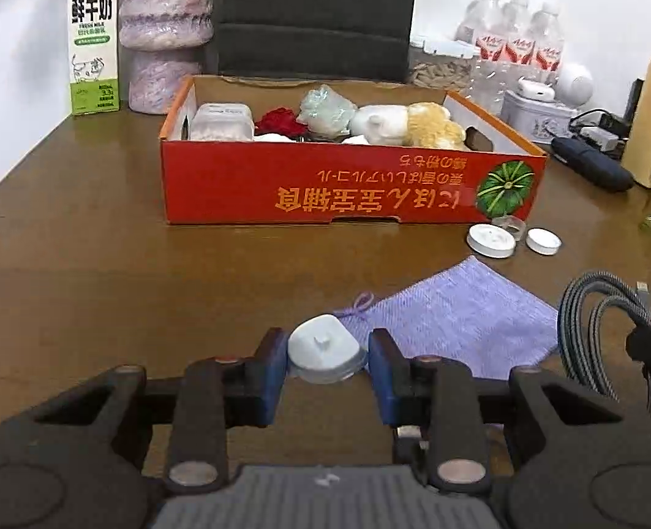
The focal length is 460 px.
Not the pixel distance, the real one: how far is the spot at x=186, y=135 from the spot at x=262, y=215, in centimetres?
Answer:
They're about 14.1 cm apart.
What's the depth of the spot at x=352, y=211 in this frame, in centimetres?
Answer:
Looks like 36.4 cm.
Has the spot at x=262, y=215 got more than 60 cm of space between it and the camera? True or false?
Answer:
False
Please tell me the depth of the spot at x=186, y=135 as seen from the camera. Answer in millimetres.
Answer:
420 mm, roughly.
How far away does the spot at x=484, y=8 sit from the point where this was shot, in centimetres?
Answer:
Looks like 61.7 cm.
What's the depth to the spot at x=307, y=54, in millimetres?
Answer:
The spot at x=307, y=54 sits about 559 mm away.
